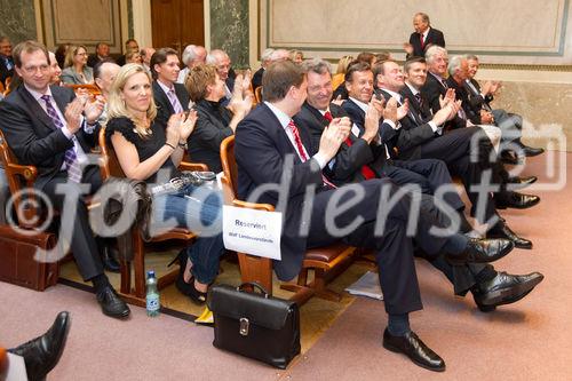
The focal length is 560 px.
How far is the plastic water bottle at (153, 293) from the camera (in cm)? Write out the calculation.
Endpoints: (153, 270), (152, 316)
Physical size ≈ 22.9 cm
Size in pixels = √((153 - 152)² + (316 - 270)²) = 46 px
Depth = focal length · physical size / size in pixels = 560 · 22.9 / 46 = 278.8 cm
